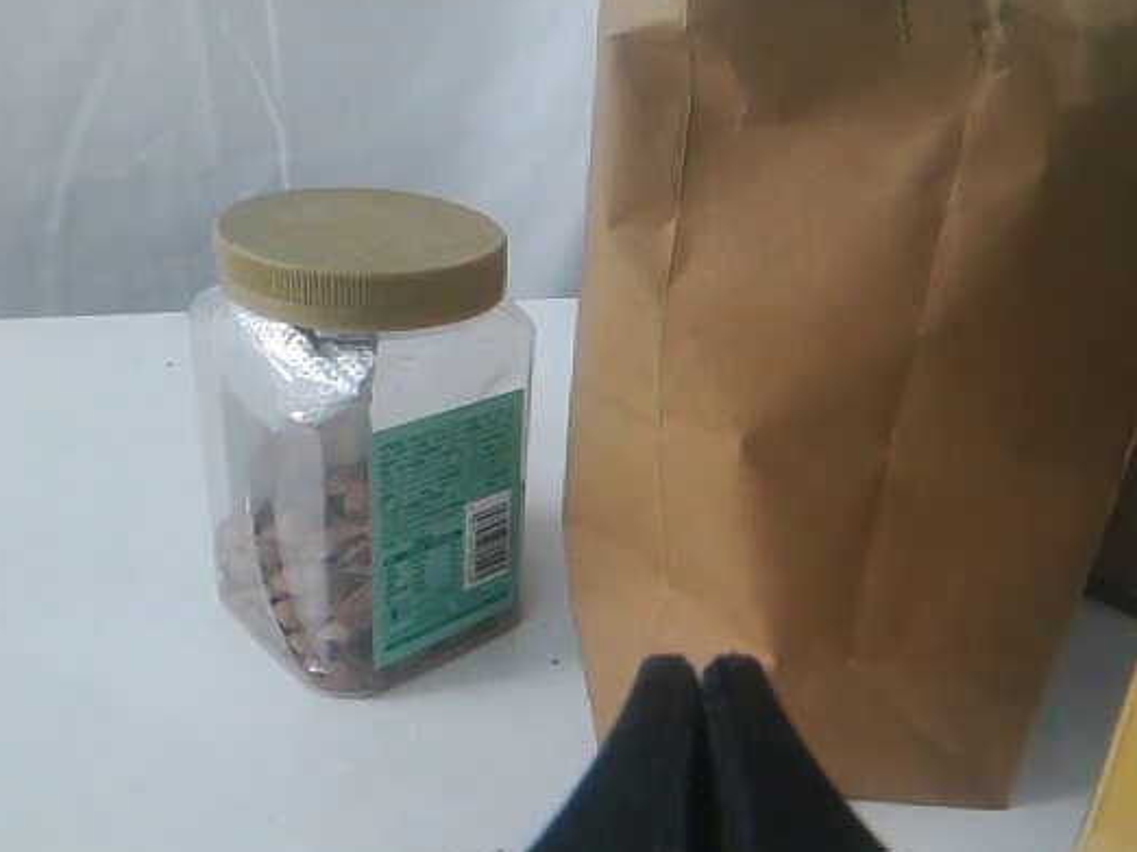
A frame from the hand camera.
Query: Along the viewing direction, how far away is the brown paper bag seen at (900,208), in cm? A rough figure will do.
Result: Approximately 27 centimeters.
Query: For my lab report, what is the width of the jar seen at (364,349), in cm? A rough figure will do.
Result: Approximately 11 centimeters.
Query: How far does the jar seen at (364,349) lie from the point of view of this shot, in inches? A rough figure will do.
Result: Approximately 13 inches.
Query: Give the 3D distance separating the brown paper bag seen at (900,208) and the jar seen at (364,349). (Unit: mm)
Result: Approximately 170 millimeters.
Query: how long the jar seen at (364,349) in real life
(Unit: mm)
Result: Approximately 182 millimeters.
